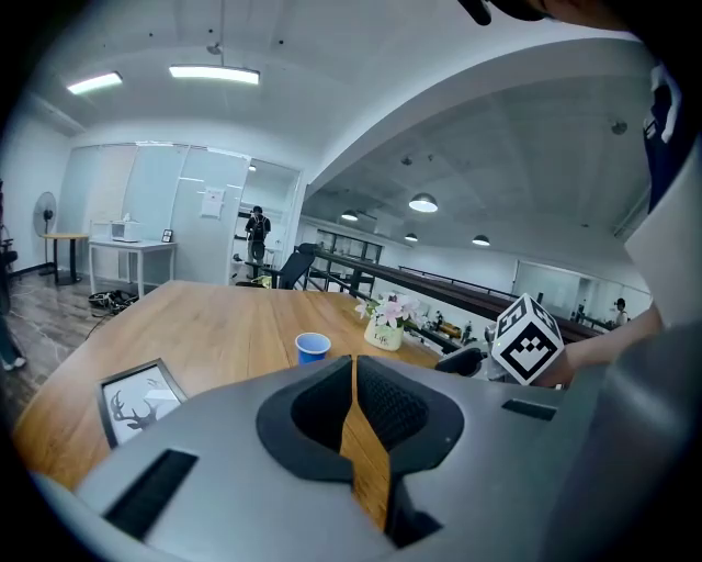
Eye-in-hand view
The camera depth at the spot at pixel (456, 163) is two hundred fifty-eight centimetres.
The vector from the spot at pixel (456, 163) to the spot at pixel (235, 210) has a length of four hundred twenty-four centimetres.
The spot at pixel (215, 202) has a depth from the camera of two hundred fourteen centimetres.
Out of the spot at pixel (235, 210) and the spot at pixel (482, 261), closest to the camera is the spot at pixel (235, 210).
Depth comparison of the spot at pixel (226, 173) and the spot at pixel (362, 165): the farther is the spot at pixel (362, 165).
